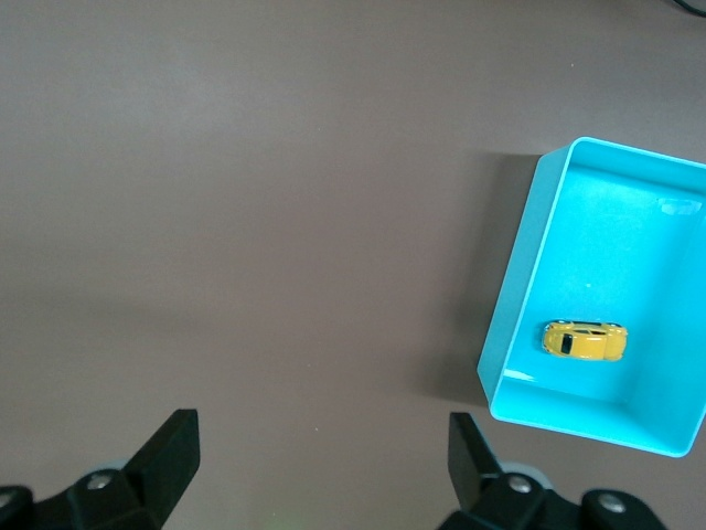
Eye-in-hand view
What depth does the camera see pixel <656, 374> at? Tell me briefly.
Maybe 52.9 cm.
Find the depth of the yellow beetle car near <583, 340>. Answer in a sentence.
It's 53.4 cm away.
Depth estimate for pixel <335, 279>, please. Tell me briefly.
56.2 cm or so.
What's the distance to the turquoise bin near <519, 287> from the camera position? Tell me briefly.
Close to 47.4 cm.
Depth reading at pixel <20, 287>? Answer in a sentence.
Its depth is about 57.0 cm.
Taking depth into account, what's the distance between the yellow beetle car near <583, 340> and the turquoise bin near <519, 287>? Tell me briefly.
Close to 13.9 cm.
